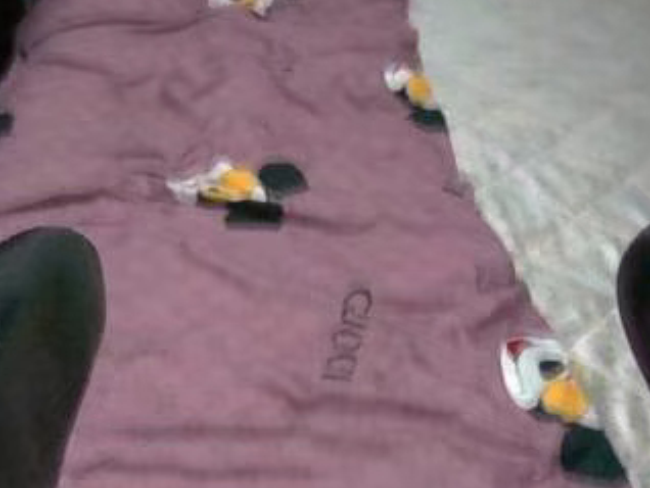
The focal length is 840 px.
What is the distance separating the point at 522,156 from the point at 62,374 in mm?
847

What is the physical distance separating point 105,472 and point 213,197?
12.12 inches

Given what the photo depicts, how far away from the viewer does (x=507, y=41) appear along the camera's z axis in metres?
1.155

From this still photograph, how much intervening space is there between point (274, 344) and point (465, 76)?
569 millimetres

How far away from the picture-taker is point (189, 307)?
0.621 metres

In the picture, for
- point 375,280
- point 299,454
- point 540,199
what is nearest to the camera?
point 299,454

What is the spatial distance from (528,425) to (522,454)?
26 mm

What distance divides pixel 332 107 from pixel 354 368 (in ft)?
1.259

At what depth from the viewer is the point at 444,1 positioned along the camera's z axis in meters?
1.264

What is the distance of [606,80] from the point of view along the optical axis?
1079 mm

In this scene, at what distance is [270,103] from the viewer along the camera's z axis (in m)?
0.878

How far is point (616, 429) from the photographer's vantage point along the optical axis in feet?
1.928

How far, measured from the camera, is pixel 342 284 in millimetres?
657

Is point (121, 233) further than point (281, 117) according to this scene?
No

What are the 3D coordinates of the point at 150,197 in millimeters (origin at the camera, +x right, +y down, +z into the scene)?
(-155, -42, 734)

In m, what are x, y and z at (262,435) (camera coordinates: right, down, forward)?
(-0.039, 0.120, 0.526)

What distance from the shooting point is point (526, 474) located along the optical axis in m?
0.521

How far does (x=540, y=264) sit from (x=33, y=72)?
574 mm

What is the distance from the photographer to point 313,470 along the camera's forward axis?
50.7 centimetres

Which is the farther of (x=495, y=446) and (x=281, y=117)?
(x=281, y=117)

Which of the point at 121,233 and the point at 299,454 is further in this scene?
the point at 121,233

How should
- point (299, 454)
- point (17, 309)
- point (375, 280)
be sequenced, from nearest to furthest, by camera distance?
1. point (17, 309)
2. point (299, 454)
3. point (375, 280)

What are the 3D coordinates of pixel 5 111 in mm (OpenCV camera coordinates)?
(-329, -137, 849)
